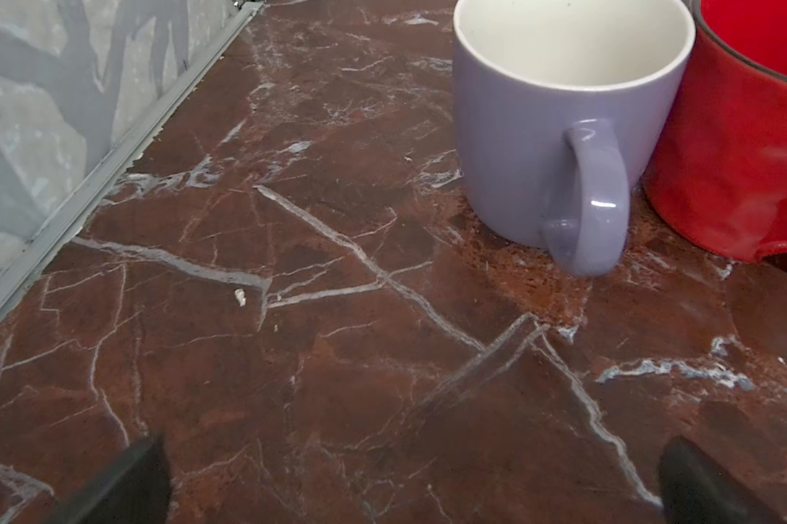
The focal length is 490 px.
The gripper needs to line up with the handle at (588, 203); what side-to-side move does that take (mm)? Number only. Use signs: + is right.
+52
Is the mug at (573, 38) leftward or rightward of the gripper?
right
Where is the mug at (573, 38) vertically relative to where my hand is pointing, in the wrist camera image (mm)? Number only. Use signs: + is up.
+48
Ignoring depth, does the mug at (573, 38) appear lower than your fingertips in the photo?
no
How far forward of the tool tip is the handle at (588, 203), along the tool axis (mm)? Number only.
67
